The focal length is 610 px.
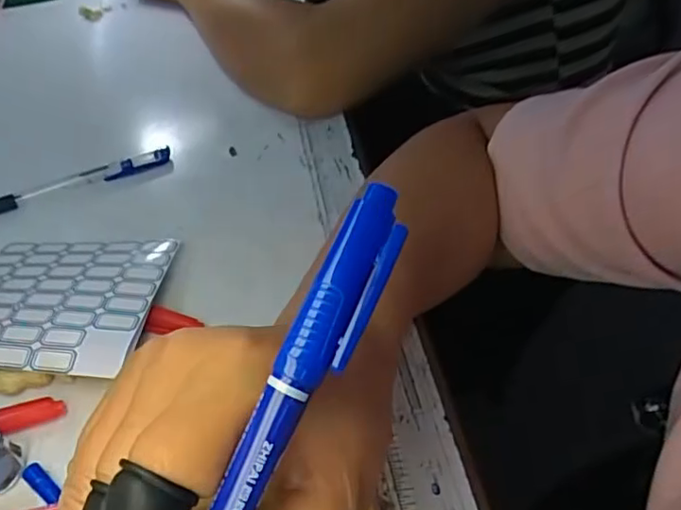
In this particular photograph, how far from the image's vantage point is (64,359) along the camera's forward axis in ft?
0.889

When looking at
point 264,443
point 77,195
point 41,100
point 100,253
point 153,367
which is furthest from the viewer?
point 41,100

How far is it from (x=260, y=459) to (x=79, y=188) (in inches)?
12.81

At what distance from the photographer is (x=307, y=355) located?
131 millimetres

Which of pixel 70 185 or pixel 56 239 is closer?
pixel 56 239

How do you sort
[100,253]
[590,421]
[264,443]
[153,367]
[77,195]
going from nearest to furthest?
[264,443] < [153,367] < [100,253] < [77,195] < [590,421]

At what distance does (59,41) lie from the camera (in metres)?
0.618

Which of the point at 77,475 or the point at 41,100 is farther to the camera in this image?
the point at 41,100

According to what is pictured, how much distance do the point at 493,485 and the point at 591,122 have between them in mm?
408

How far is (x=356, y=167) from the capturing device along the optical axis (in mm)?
417

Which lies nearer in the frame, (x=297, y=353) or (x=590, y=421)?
(x=297, y=353)

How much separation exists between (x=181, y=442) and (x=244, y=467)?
0.59 inches

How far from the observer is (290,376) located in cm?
13.0

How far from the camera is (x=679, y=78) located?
0.275m

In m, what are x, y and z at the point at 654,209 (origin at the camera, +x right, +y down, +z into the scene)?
(0.121, -0.017, 0.269)

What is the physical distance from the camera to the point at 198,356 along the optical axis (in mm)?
147

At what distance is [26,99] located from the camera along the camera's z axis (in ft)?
2.230

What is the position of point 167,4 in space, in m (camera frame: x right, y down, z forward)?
(-0.175, -0.251, 0.606)

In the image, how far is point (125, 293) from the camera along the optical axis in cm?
30.8

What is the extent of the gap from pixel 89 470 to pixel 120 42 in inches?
22.78

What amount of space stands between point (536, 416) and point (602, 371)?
69 mm

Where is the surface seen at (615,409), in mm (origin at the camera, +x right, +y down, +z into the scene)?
(241, 141, 593)

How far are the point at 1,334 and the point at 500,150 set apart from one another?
10.55 inches
